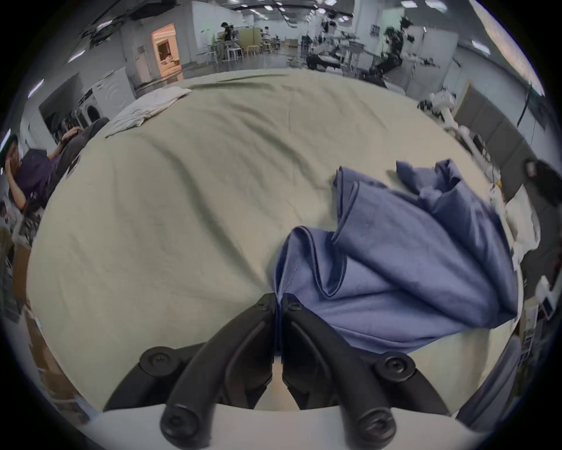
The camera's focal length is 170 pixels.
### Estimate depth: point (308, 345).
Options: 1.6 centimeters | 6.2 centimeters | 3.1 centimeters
6.2 centimeters

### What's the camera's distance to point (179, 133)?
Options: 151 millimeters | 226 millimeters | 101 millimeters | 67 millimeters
226 millimeters

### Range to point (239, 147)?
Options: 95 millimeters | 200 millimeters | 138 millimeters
200 millimeters

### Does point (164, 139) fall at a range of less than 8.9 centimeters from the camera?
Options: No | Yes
No

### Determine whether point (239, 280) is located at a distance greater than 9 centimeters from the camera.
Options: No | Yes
Yes

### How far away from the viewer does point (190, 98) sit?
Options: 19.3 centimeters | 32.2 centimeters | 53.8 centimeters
32.2 centimeters

